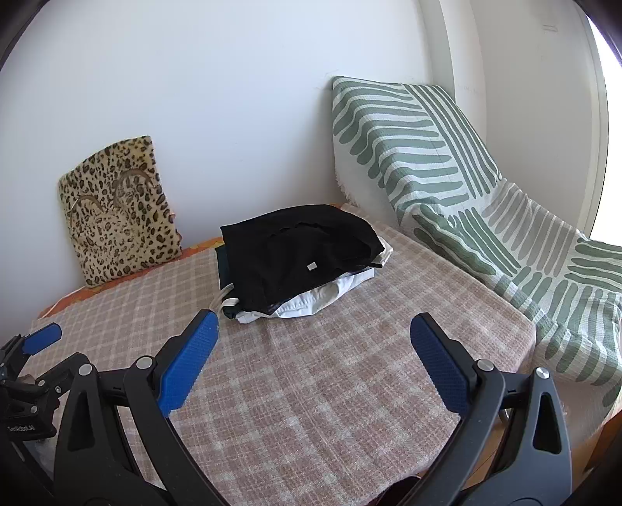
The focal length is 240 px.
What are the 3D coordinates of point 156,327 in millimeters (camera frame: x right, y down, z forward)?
(-279, 146, 347)

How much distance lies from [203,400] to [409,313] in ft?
1.019

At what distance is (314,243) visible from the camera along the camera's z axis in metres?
0.378

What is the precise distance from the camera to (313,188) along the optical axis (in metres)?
0.780

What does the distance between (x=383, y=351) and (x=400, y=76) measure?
3.114 ft

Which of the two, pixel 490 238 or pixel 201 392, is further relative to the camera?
pixel 490 238

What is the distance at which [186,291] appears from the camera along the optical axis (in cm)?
42.9

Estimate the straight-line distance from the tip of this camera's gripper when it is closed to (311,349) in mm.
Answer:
195

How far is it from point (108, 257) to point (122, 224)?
4.21 inches

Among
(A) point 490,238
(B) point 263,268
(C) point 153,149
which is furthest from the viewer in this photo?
(A) point 490,238

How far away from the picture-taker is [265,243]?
0.387 meters

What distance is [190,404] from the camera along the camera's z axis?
225 millimetres

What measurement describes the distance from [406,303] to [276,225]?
25.3 centimetres

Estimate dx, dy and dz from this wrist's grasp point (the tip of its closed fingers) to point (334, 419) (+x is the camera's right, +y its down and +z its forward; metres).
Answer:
(0.022, 0.151, 0.080)

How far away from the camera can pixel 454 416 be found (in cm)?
18.1

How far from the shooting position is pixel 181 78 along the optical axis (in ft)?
1.539

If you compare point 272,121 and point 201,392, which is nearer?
point 201,392

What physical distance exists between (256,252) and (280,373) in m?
0.189

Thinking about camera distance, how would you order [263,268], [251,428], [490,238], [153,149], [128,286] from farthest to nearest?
[490,238]
[153,149]
[128,286]
[263,268]
[251,428]

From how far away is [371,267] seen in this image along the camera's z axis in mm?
374

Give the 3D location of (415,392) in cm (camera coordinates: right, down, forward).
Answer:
(11.8, 16.9, 22.0)

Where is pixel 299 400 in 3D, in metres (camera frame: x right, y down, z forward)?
(-0.015, 0.177, 0.234)

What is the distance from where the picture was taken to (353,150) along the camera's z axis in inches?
26.04

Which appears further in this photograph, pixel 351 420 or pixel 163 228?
pixel 163 228

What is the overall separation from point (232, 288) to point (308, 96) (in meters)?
0.614

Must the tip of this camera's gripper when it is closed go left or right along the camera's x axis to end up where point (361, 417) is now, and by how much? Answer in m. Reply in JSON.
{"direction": "right", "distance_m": 0.052}

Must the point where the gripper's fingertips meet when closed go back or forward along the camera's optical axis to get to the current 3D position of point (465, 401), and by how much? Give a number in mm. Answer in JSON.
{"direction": "back", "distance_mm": 77}
